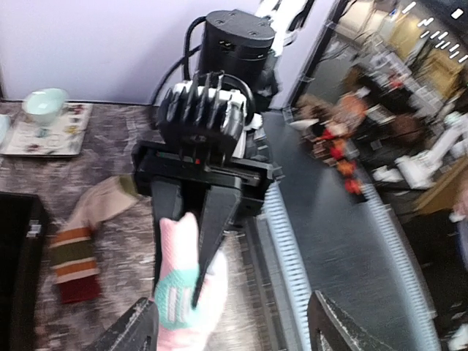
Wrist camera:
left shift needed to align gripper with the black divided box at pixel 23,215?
yes
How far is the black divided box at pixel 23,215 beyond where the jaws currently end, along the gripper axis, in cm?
~21.8 cm
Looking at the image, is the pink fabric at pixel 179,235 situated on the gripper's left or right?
left
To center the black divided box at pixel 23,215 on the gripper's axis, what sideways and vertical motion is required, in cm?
left: 36.6 cm / down: 11.4 cm
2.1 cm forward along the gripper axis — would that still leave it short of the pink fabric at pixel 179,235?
yes
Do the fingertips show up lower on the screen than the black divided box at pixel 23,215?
yes
